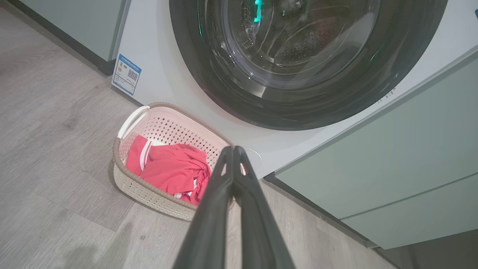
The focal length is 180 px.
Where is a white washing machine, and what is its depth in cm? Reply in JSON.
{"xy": [282, 69], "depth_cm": 46.8}
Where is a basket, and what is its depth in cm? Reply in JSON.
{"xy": [160, 121], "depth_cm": 53.6}
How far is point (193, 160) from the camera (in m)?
0.51
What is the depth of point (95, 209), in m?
0.41
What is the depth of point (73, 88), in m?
0.53
